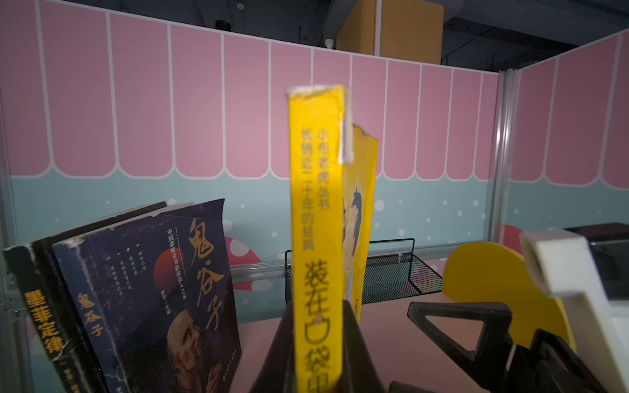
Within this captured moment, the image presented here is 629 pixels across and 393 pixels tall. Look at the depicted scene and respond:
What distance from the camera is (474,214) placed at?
715 mm

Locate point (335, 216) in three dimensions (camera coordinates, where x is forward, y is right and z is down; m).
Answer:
(0.050, 0.004, 0.006)

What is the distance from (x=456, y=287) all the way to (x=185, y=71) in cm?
70.7

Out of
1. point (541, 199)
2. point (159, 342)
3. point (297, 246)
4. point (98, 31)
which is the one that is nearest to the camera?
point (297, 246)

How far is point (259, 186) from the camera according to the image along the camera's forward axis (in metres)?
0.55

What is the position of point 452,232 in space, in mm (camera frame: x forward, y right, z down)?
(701, 427, 127)

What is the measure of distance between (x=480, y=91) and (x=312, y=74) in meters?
0.53

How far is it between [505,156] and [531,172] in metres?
0.08

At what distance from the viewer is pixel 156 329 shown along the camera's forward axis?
18.2cm

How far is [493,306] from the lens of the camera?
18.5 centimetres

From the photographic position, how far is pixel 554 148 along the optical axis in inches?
22.66

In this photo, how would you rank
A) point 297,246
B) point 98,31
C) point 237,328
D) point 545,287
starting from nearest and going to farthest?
point 297,246 < point 545,287 < point 237,328 < point 98,31

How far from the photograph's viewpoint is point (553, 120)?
1.886ft

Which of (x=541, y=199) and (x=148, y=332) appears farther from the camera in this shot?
(x=541, y=199)

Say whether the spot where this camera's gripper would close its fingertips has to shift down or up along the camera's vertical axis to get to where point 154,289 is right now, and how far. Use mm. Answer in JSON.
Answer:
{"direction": "down", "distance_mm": 28}

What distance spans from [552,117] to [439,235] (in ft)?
1.34

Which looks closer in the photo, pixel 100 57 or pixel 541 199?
pixel 100 57

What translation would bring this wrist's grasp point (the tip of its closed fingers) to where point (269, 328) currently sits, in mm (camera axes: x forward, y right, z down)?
(265, -79, 161)

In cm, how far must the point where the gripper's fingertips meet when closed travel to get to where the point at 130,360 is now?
15.6

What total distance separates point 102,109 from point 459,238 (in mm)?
981

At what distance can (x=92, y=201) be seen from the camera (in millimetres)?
456

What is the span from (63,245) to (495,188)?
0.92m

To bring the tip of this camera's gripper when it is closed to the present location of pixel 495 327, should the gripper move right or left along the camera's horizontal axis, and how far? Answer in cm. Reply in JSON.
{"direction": "right", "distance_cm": 14.4}

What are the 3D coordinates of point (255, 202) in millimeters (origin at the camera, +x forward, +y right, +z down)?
(549, -157, 29)

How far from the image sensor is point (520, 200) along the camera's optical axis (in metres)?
0.66

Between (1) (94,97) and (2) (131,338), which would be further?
(1) (94,97)

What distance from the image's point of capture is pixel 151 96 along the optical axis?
468mm
